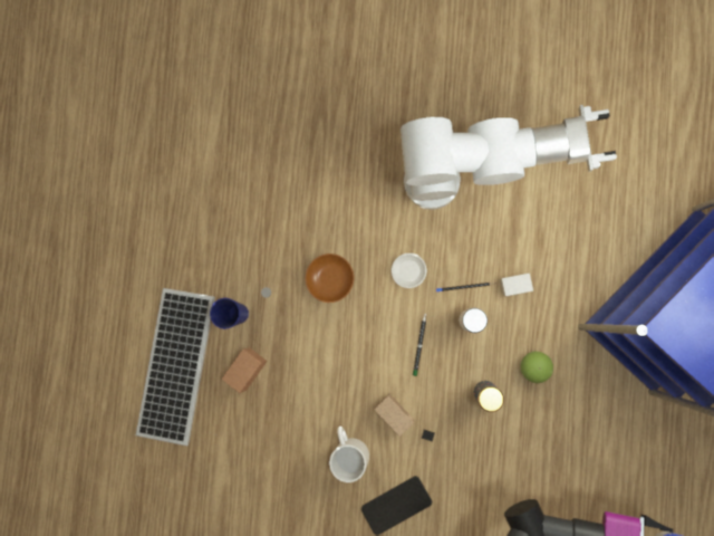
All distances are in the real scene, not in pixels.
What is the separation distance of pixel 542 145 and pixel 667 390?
1.793 ft

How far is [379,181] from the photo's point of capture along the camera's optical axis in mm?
1496

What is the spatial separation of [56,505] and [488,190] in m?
1.285

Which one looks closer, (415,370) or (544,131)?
(544,131)

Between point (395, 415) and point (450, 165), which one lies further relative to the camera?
point (395, 415)

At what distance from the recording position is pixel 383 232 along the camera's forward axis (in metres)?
1.485

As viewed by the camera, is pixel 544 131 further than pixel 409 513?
No

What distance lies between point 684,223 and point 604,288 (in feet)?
0.733

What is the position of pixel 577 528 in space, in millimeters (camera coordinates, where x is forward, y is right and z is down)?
(1071, 376, 445)

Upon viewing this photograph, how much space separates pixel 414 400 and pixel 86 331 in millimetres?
822

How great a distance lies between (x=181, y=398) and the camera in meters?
1.492

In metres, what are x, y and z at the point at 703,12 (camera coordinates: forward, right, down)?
(1.441, 0.796, -0.586)

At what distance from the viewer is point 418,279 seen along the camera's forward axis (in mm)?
1459

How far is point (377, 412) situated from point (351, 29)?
917 mm

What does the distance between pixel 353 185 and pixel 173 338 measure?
22.29 inches

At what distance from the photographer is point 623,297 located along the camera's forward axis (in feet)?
4.576

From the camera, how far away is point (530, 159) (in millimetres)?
1200

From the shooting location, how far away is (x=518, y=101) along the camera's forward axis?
4.835ft

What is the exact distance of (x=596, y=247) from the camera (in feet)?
4.681

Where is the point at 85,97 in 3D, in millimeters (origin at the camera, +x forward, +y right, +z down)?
(1601, -694, -434)

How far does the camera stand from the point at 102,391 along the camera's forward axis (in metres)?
1.533
